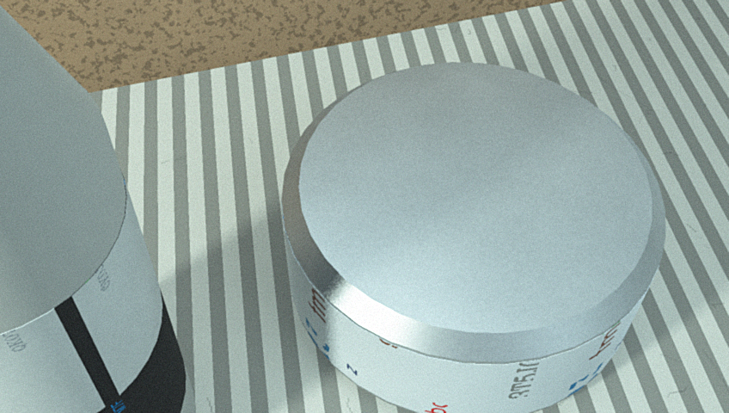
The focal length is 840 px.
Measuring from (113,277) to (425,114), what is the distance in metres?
0.093

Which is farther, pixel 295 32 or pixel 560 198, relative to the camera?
pixel 295 32

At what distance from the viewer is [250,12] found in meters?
0.245

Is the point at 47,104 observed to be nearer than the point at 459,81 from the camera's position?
Yes

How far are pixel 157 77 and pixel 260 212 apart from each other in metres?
0.062

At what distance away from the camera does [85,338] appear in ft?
0.414

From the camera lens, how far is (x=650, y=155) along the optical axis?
0.237 m

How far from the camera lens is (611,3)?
0.279 metres

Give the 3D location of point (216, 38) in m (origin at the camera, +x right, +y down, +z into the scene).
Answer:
(-0.044, -0.050, 0.248)

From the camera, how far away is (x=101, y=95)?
9.81 inches

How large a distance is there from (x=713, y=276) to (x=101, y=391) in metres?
0.151

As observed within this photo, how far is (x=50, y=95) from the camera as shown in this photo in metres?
0.108

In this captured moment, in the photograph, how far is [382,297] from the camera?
165 mm

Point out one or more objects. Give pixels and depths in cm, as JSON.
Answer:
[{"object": "can", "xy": [468, 237], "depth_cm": 17.4}]

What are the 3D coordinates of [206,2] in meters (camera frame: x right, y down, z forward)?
(-0.045, -0.058, 0.238)

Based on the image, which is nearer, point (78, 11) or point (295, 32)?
point (78, 11)

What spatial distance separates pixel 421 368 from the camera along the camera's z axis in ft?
0.546

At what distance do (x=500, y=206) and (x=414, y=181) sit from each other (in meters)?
0.019
